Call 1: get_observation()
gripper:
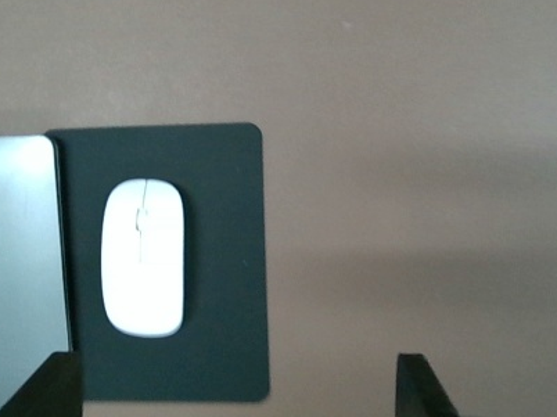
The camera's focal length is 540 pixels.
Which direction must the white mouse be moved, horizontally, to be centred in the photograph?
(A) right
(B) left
(A)
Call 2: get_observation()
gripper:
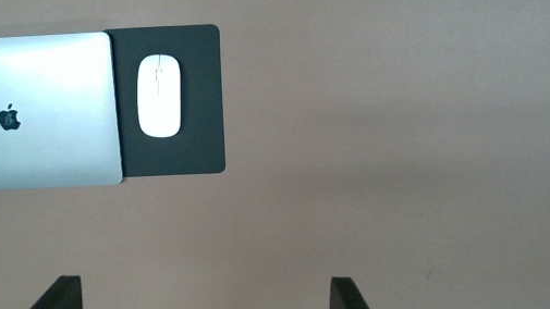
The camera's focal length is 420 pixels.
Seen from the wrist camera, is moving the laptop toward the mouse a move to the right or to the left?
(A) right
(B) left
(A)
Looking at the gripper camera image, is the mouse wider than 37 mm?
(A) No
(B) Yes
(B)
